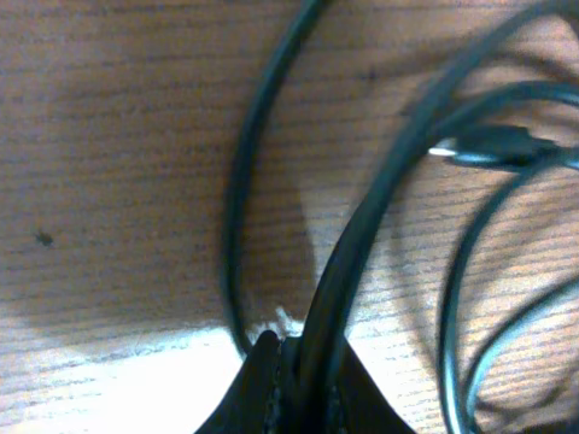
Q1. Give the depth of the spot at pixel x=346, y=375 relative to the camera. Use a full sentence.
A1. The spot at pixel x=346, y=375 has a depth from the camera of 71 millimeters.

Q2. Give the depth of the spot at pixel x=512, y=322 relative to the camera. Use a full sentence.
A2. The spot at pixel x=512, y=322 has a depth from the camera of 121 millimeters.

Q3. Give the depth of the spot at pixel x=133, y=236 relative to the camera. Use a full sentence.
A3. The spot at pixel x=133, y=236 has a depth from the camera of 93 millimeters.

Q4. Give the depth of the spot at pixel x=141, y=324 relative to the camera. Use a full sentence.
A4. The spot at pixel x=141, y=324 has a depth from the camera of 99 millimeters.

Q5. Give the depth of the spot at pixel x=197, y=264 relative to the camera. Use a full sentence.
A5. The spot at pixel x=197, y=264 has a depth from the camera of 98 millimeters.

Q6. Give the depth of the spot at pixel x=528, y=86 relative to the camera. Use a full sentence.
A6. The spot at pixel x=528, y=86 has a depth from the camera of 101 millimeters.

